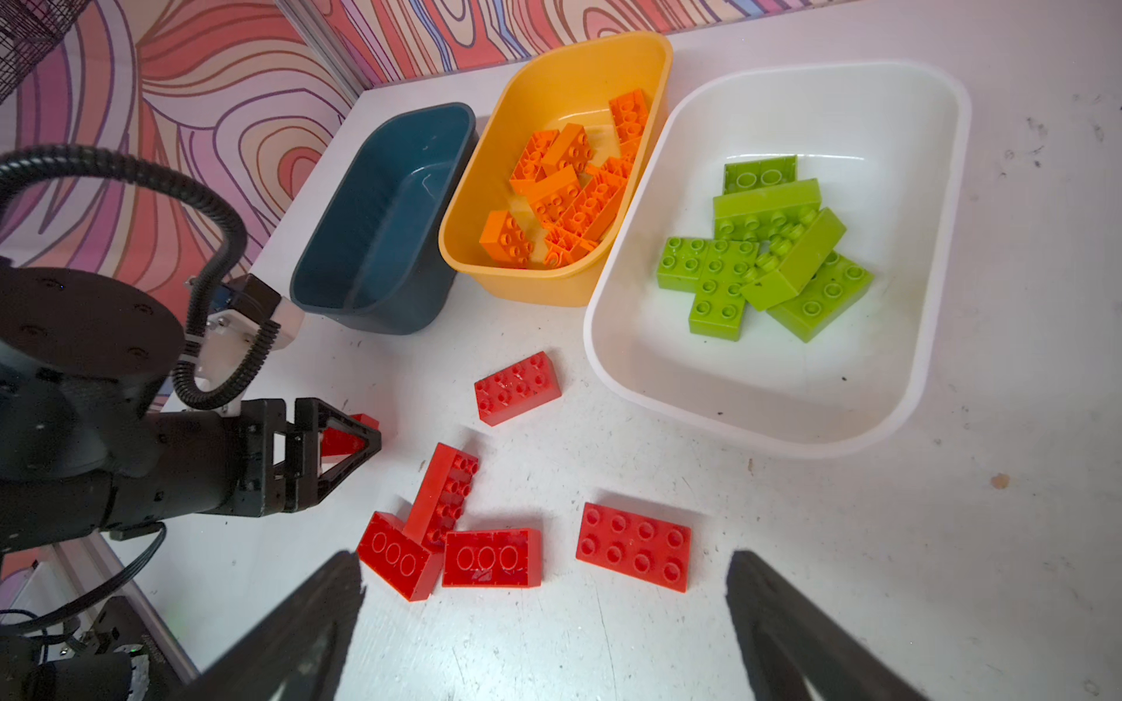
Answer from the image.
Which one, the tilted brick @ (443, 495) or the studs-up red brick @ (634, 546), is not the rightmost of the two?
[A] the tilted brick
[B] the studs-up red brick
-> A
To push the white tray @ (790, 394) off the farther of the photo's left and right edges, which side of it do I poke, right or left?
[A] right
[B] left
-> A
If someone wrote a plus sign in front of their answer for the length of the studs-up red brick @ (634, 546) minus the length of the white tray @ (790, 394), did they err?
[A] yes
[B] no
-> A
